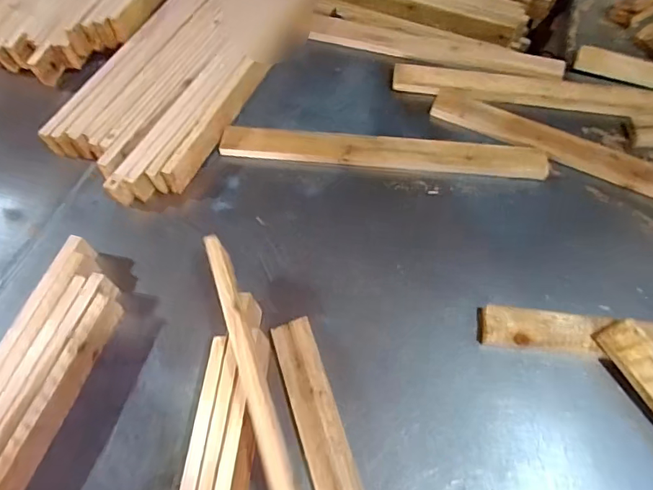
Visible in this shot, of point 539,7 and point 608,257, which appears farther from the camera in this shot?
point 539,7

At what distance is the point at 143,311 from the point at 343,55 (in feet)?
1.87

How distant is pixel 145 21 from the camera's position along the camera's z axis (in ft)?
2.86

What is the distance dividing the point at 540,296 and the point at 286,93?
0.53 m

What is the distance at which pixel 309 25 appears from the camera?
89.2 cm

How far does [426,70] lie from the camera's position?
0.86 metres

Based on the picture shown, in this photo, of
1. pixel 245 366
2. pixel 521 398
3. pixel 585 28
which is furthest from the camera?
pixel 585 28

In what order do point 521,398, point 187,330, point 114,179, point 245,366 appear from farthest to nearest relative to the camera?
1. point 114,179
2. point 187,330
3. point 521,398
4. point 245,366

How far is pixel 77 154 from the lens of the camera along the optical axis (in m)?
0.76

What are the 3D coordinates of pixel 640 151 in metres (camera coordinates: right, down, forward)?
(0.521, -0.155, 0.782)

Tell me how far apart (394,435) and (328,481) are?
0.300 ft

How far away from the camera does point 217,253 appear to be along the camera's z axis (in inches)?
22.54

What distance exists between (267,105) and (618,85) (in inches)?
24.85

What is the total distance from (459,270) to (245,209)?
324 millimetres

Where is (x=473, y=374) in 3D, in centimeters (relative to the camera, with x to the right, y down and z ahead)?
(18.1, 15.9, 58.6)

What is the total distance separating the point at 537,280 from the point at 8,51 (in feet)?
3.08

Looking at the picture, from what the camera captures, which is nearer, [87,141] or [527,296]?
[527,296]

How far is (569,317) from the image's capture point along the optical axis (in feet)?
2.02

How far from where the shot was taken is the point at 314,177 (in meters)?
0.75

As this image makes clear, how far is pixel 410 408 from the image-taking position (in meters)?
0.57

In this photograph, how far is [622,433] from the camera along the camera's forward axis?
55.0 cm

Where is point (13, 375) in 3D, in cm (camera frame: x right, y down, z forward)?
(-34.9, 14.6, 55.1)
